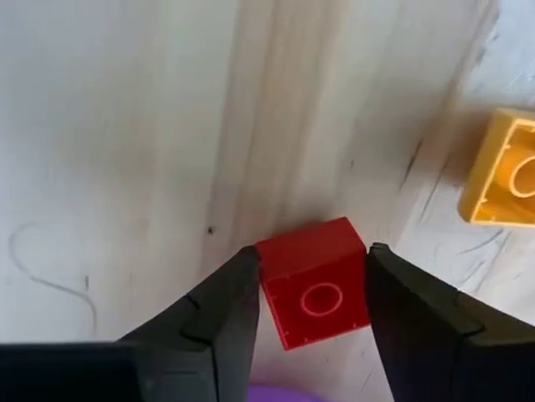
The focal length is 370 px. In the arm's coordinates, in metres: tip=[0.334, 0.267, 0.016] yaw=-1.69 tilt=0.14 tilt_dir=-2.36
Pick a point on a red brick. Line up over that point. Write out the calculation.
Red brick: at (315, 283)
Where the gripper would land: (317, 265)
Offset right in the image ≈ -0.002 m
Offset up in the image ≈ -0.001 m
Image right, in the arm's axes = (cos(yaw), sin(yaw)) = (cos(-1.69), sin(-1.69)) = (-0.119, -0.993)
Image up, in the arm's axes = (-sin(yaw), cos(yaw)) = (0.993, -0.119)
Move = offset right × image right + offset up × image up = -0.002 × (-0.119, -0.993) + (-0.001) × (0.993, -0.119) = (-0.001, 0.002) m
Goal = tip + move = (0.334, 0.267) + (-0.001, 0.002) = (0.333, 0.269) m
Length of the move = √((-0.001)² + 0.002²) = 0.002 m
Lined up already (within 0.02 m)? 0.002 < 0.02, so yes
